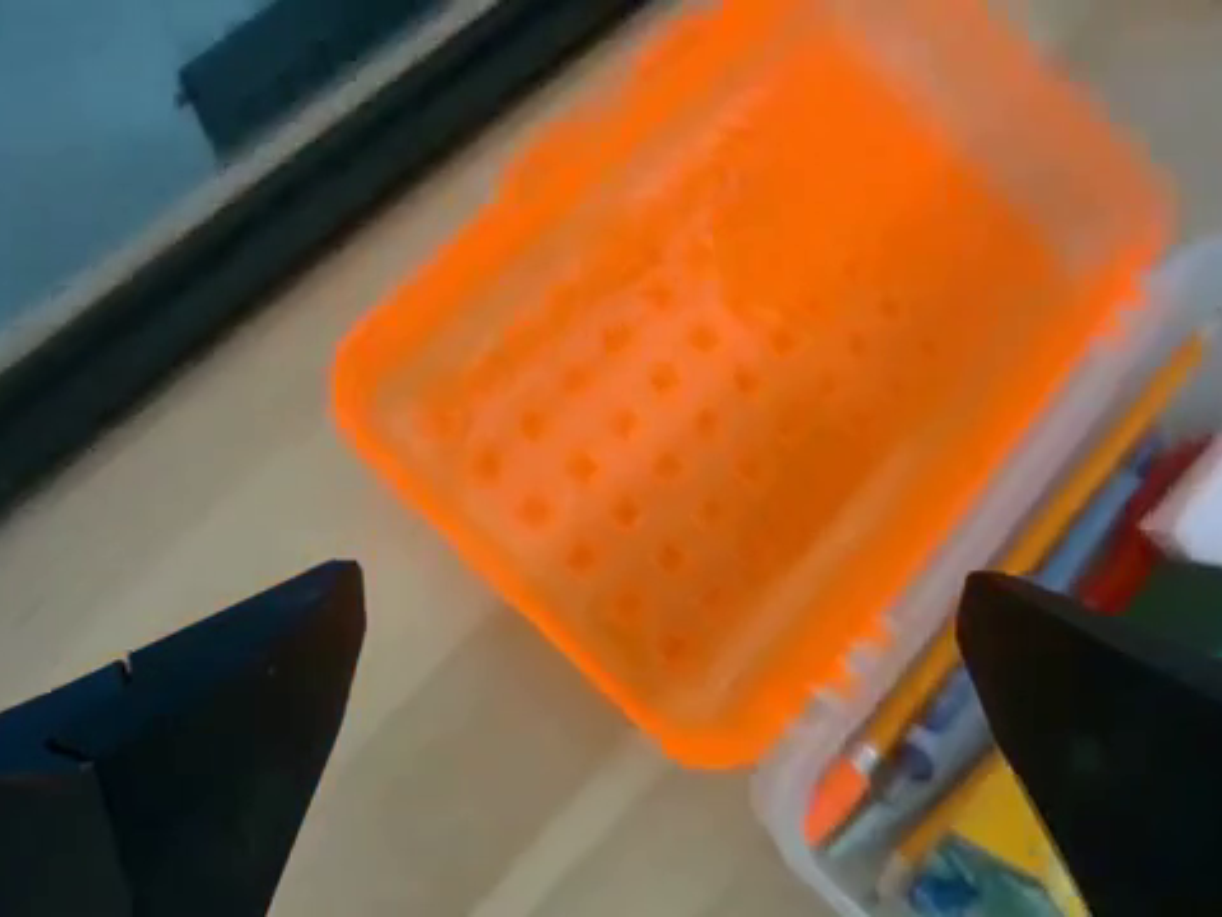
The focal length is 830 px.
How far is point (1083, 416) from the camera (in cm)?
24.1
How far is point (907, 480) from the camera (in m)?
0.230
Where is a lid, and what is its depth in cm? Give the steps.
Pixel: (696, 390)
Edge pixels: (559, 125), (964, 511)
Size in pixels = √((964 - 559)² + (511 - 125)²) = 559 px
True size ≈ 14.2 cm
Distance = focal length · true size / size in pixels = 830 · 14.2 / 559 = 21.1 cm
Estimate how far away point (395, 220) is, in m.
0.226
